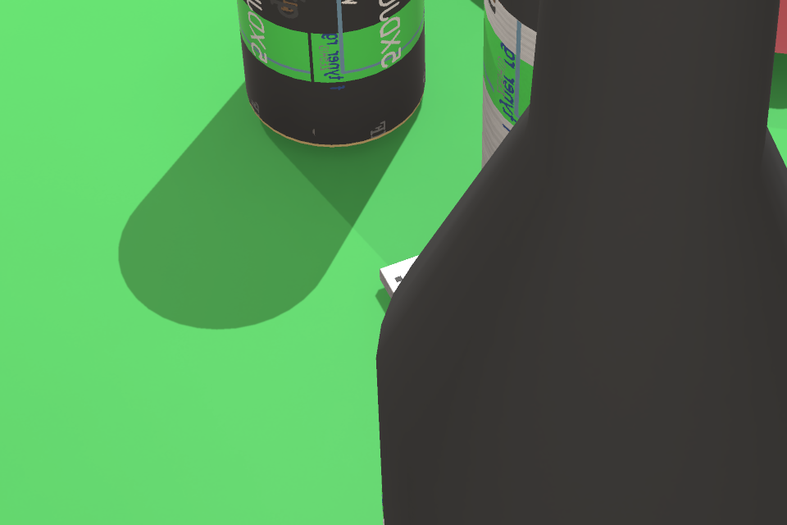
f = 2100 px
Which one is closer to the lens, the spot at (485, 162) or the spot at (486, 390), in this image?
1: the spot at (486, 390)
2: the spot at (485, 162)
Answer: 1
If I'm looking through this camera, how far away is the spot at (247, 54)?
1: 0.288 m
2: 0.597 m
3: 0.139 m
4: 1.237 m
Answer: 2
If you measured from the camera, would the spot at (103, 57) or the spot at (546, 127) be closer?
1: the spot at (546, 127)
2: the spot at (103, 57)
Answer: 1
I want to know how far the spot at (360, 133) is from the spot at (103, 57).
1: 0.089 m
2: 0.289 m
3: 0.161 m
4: 0.050 m
Answer: 1
How much farther away does the spot at (360, 133) sit than the spot at (664, 158)?
1: 0.336 m
2: 0.044 m
3: 0.171 m
4: 0.086 m
Answer: 1
